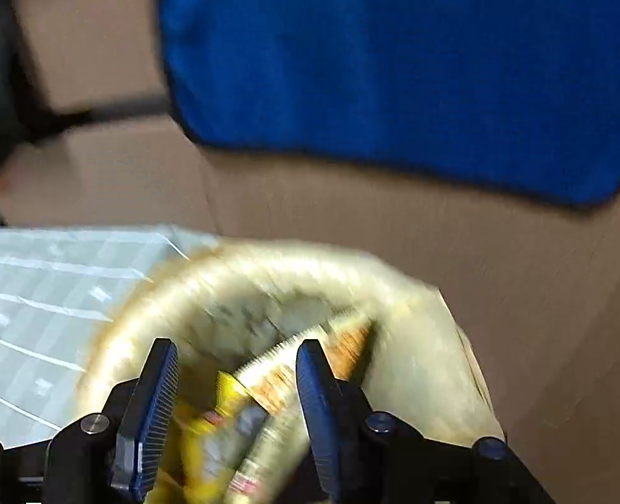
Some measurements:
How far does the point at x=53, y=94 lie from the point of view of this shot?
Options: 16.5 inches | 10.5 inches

10.5 inches

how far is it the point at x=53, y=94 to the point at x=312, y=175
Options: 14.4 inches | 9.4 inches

9.4 inches

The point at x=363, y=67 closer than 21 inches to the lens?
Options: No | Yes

Yes

